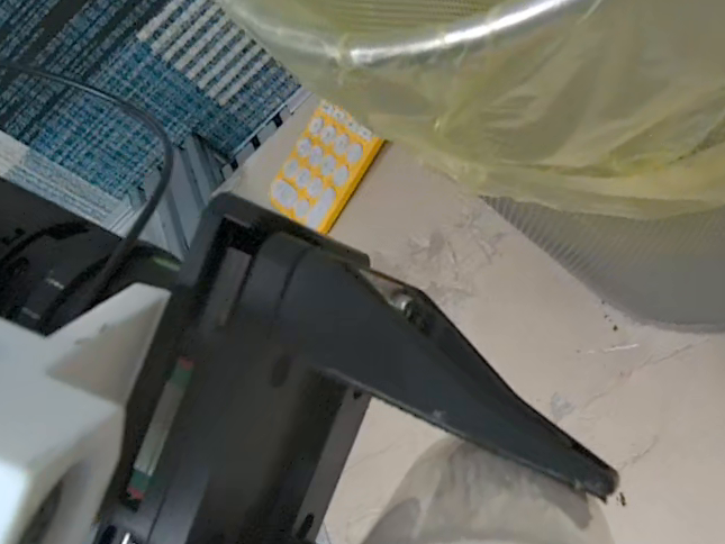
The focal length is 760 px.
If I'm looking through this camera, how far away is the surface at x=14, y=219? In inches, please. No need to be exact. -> 8 inches
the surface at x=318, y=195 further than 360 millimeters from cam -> yes
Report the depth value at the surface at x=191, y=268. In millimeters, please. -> 173 millimeters
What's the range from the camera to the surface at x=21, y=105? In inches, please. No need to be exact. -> 28 inches
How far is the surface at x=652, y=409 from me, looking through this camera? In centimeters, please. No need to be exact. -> 40 centimeters
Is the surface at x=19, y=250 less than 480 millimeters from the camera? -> yes
